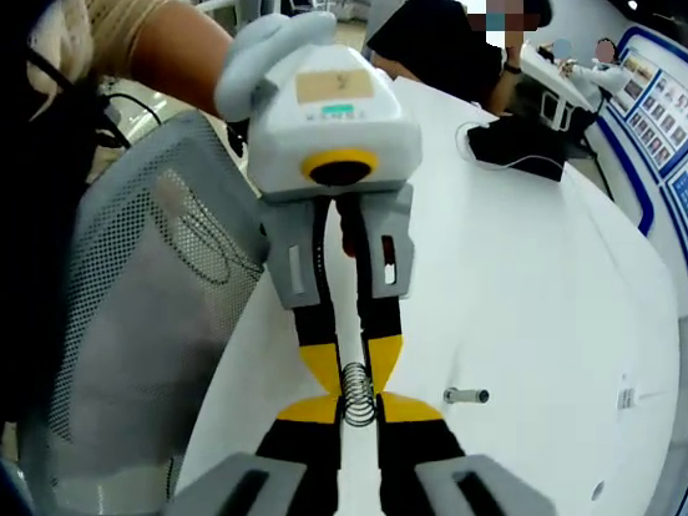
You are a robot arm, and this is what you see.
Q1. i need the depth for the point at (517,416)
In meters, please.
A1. 0.203 meters

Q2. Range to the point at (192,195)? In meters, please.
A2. 0.199 meters

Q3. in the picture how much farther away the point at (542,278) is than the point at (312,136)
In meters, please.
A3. 0.208 meters

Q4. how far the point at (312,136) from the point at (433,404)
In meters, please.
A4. 0.242 meters

